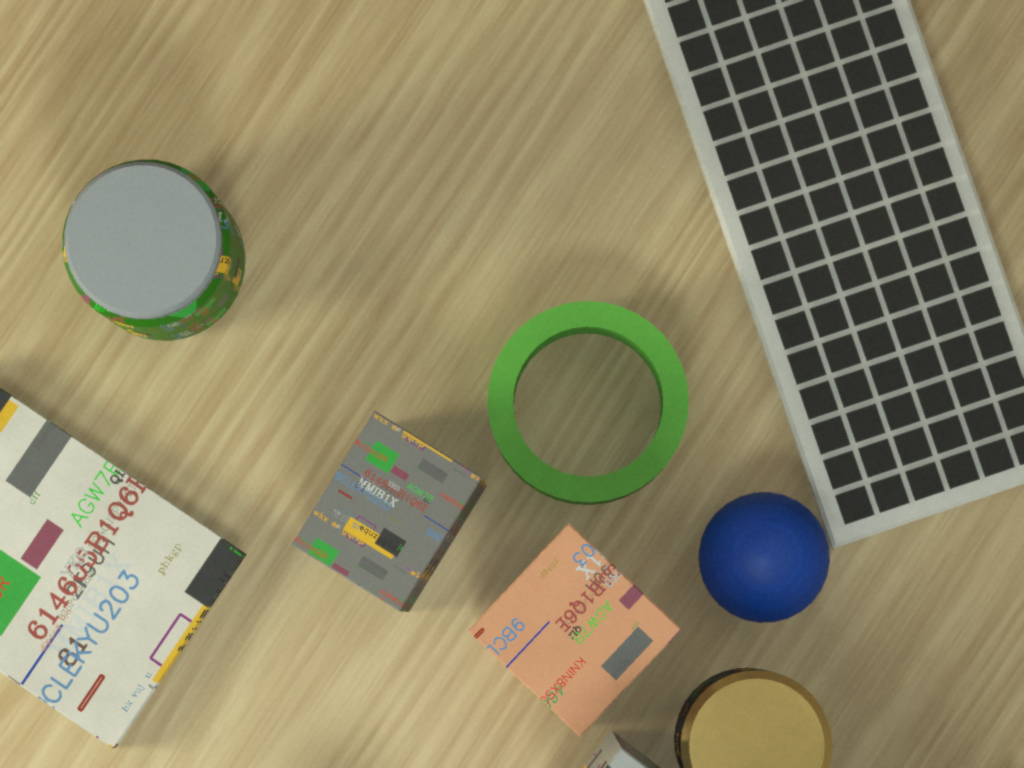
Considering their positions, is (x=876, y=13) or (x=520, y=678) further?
(x=876, y=13)

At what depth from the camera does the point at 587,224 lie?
2026 millimetres

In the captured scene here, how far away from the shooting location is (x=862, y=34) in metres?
2.01

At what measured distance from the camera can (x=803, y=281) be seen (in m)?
2.01

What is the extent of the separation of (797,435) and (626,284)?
0.12m

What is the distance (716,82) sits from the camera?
6.605ft

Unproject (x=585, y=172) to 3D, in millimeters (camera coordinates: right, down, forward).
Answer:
(38, -110, 2028)

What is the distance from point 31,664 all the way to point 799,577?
395mm

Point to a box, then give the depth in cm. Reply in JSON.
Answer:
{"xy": [574, 630], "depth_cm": 180.8}

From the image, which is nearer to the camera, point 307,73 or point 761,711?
point 761,711

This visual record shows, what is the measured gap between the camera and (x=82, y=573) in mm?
2001

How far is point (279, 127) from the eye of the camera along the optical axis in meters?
2.03

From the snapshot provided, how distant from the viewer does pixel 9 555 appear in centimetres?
200.2

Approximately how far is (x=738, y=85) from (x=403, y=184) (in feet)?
0.59

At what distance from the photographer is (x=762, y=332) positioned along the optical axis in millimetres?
2008

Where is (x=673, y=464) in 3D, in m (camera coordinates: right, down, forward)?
(0.084, 0.042, 2.018)

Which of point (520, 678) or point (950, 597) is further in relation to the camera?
point (950, 597)

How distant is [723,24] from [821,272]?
0.454 feet
